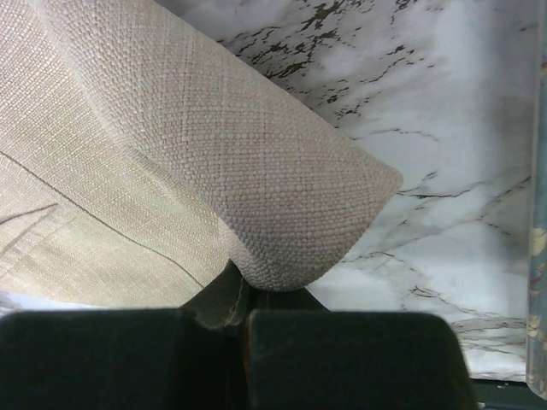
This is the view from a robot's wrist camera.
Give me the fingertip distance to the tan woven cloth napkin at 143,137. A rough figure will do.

approx 8 cm

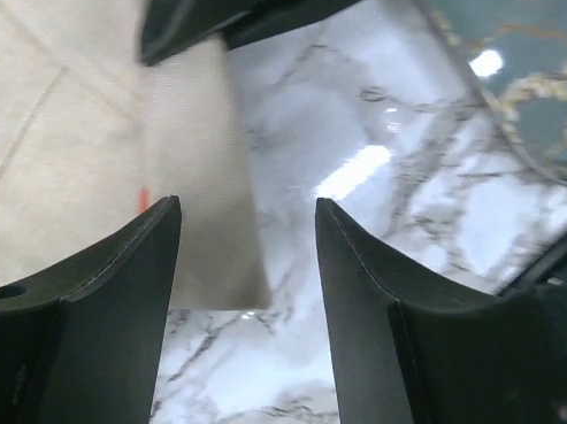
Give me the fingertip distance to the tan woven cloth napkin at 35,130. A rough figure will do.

approx 11 cm

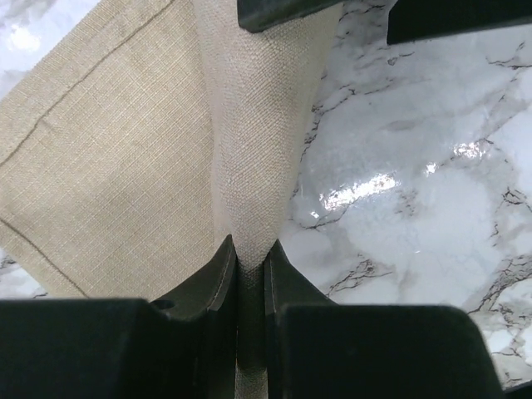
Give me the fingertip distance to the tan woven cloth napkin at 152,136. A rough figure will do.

approx 7 cm

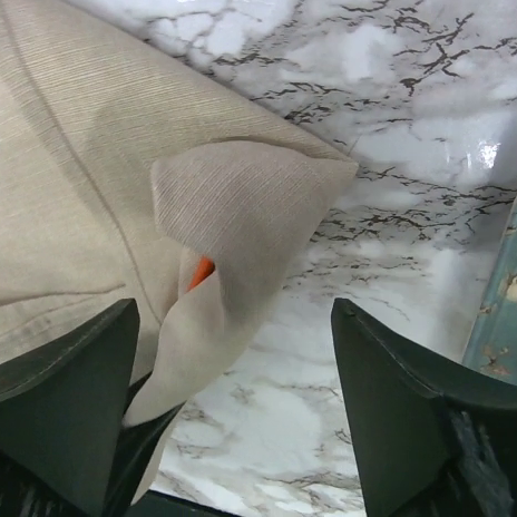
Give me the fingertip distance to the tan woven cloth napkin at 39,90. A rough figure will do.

approx 11 cm

